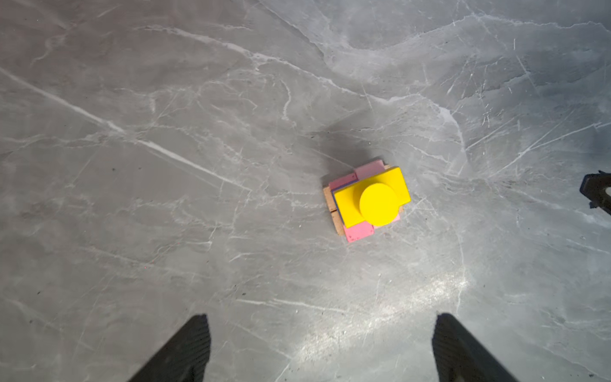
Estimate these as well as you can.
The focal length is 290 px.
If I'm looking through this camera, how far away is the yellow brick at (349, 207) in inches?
9.7 inches
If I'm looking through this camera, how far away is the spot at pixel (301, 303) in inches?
13.1 inches
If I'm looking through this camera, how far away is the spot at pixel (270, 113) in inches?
12.4 inches
